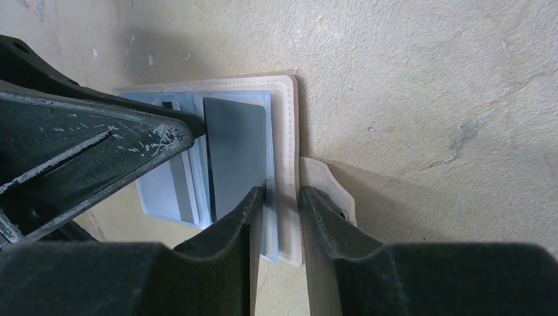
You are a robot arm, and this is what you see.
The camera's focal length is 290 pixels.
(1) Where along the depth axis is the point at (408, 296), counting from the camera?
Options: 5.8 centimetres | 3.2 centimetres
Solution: 3.2 centimetres
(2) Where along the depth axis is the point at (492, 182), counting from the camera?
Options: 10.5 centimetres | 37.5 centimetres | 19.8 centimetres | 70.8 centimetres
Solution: 10.5 centimetres
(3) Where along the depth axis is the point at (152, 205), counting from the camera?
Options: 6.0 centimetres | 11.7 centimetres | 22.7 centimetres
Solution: 22.7 centimetres
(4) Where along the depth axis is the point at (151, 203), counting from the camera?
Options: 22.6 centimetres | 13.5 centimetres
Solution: 22.6 centimetres
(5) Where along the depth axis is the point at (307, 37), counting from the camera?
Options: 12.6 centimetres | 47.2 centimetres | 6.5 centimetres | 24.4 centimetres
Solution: 12.6 centimetres
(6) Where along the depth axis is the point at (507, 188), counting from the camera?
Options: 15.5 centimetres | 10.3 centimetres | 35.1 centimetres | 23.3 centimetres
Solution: 10.3 centimetres
